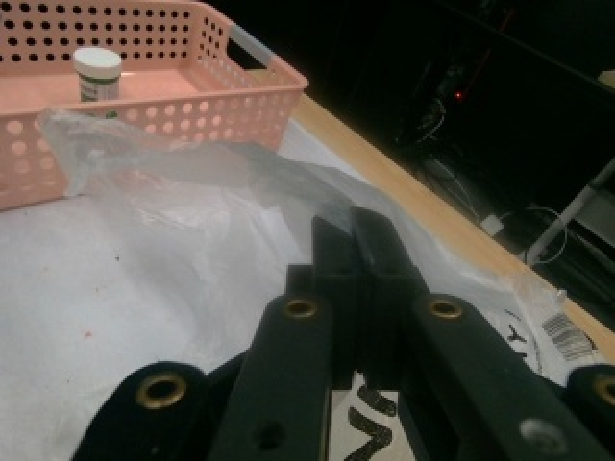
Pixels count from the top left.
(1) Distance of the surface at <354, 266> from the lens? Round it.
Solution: Roughly 9 centimetres from the viewpoint.
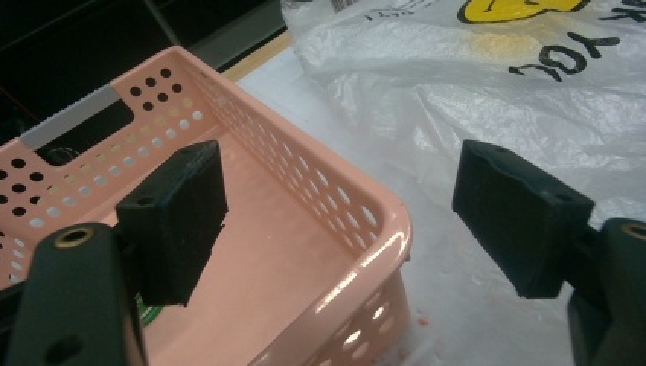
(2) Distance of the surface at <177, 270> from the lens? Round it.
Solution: Roughly 8 centimetres from the viewpoint.
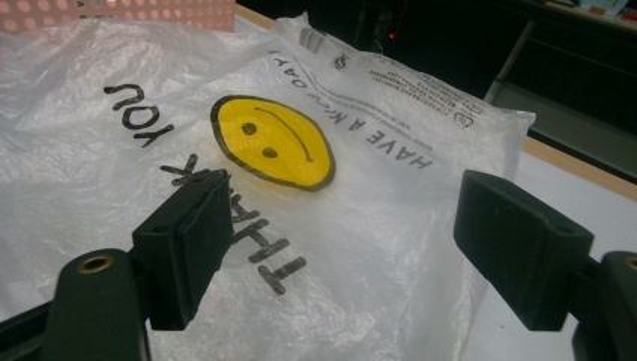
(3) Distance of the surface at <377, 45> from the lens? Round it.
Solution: Roughly 190 centimetres from the viewpoint.
